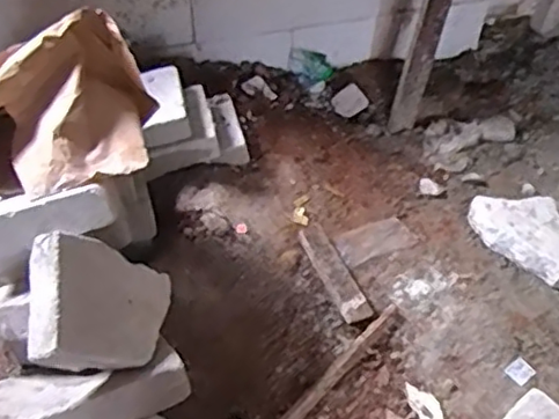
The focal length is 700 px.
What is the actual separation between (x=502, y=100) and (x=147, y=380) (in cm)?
136.1

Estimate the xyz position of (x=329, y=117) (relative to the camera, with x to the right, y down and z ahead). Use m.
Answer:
(0.137, -0.258, 1.974)

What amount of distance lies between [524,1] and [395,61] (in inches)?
20.62

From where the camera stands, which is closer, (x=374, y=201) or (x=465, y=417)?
(x=465, y=417)

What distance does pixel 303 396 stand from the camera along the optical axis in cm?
142.5

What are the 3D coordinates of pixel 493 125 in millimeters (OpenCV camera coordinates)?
(587, -234, 1993)

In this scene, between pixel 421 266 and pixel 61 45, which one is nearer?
pixel 61 45

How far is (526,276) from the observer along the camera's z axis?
1707 millimetres

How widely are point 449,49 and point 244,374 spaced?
120.8 cm

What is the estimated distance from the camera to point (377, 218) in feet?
5.822

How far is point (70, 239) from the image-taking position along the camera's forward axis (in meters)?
1.111

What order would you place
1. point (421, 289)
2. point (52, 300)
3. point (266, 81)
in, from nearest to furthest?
point (52, 300)
point (421, 289)
point (266, 81)

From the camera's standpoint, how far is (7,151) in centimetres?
122.9

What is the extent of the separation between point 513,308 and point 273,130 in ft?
2.377

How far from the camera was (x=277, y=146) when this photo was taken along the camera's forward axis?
1.834 m

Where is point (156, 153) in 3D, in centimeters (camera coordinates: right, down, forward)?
(-28.1, -12.9, 158.7)

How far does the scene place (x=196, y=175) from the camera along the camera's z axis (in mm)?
1671

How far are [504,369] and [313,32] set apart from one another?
0.996m

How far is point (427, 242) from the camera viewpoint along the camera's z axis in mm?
1737

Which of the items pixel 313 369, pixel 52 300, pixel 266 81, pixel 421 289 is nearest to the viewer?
pixel 52 300

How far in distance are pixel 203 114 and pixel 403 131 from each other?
627 millimetres

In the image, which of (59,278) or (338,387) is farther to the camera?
(338,387)

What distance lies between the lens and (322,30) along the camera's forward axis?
1957mm
